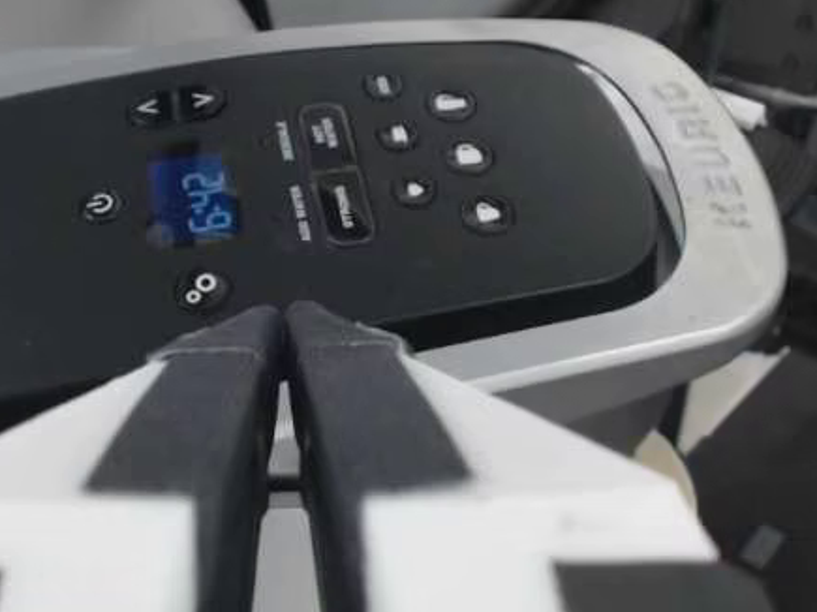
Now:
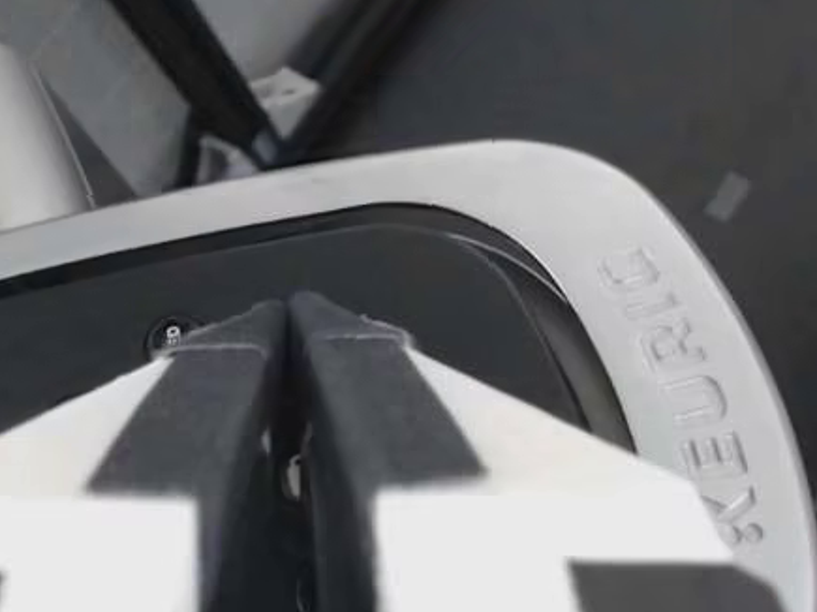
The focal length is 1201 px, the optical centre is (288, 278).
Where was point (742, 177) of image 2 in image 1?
hidden
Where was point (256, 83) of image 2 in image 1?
hidden
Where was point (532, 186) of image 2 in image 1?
[609, 46]
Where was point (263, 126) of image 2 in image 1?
hidden
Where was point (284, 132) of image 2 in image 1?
hidden
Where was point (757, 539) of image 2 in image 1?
[749, 229]
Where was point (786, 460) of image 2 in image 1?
[766, 194]
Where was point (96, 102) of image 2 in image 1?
hidden
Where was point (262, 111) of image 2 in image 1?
hidden
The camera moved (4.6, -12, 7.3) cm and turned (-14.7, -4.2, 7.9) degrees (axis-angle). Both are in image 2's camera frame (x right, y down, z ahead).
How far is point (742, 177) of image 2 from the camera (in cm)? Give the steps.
Match in image 1: hidden, so can't triangulate
Depth by eye ≈ 44.1 cm
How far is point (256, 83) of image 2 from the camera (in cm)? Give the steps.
Match in image 1: hidden, so can't triangulate
Depth by eye ≈ 47.1 cm
